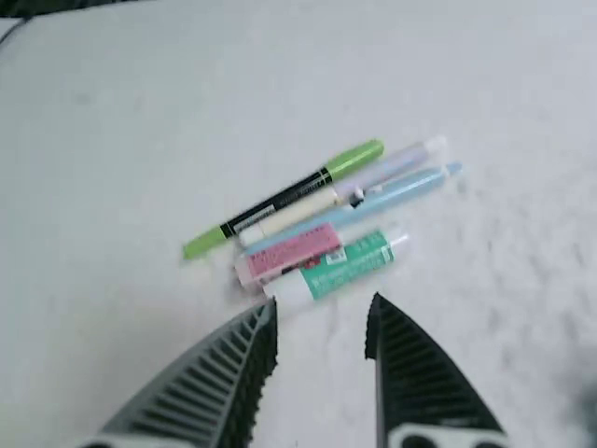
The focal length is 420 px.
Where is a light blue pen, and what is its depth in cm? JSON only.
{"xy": [409, 187], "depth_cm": 25.5}
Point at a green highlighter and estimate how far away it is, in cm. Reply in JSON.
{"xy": [353, 159], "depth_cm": 26.8}
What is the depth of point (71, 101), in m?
0.370
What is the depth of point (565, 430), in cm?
18.2
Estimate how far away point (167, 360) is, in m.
0.223
